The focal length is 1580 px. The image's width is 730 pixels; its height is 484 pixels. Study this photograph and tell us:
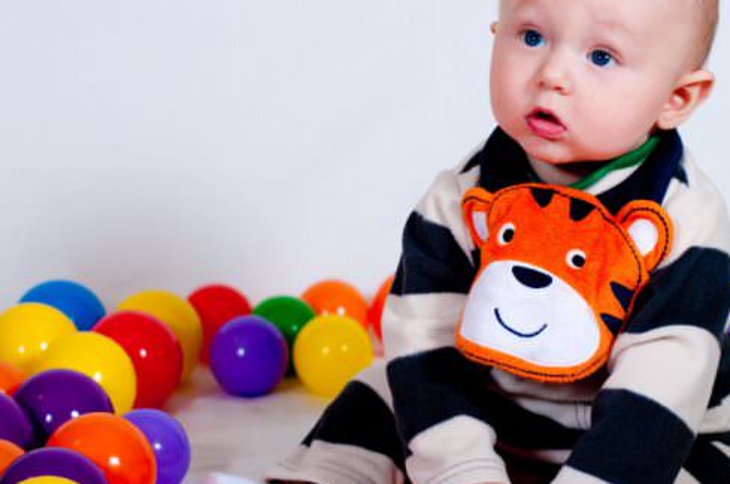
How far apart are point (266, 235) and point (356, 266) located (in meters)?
0.21

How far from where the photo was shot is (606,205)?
6.28 feet

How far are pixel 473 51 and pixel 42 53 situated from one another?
3.18 feet

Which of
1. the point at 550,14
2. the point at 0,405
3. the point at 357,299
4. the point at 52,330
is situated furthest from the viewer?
the point at 357,299

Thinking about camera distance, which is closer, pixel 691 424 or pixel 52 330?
pixel 691 424

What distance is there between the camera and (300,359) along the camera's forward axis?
9.24ft

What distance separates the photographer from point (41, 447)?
2.26 m

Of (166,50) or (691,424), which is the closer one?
(691,424)

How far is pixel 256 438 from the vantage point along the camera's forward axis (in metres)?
2.55

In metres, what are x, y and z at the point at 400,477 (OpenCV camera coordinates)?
(0.05, 0.32, 2.13)

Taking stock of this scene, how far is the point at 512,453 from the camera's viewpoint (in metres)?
2.02

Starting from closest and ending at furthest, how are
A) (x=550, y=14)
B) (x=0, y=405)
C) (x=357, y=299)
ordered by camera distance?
(x=550, y=14)
(x=0, y=405)
(x=357, y=299)

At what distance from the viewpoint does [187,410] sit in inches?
107

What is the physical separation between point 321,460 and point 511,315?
0.40m

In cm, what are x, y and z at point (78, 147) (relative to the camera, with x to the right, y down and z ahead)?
(-63, -21, 353)

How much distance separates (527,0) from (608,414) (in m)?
0.49

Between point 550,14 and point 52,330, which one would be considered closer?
point 550,14

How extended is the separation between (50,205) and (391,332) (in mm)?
1622

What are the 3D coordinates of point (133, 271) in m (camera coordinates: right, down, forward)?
(-0.49, 0.06, 3.38)

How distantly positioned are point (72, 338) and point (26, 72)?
126cm

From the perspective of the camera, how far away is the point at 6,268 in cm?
340

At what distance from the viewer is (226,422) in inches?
104

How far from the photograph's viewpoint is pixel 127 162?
11.5ft
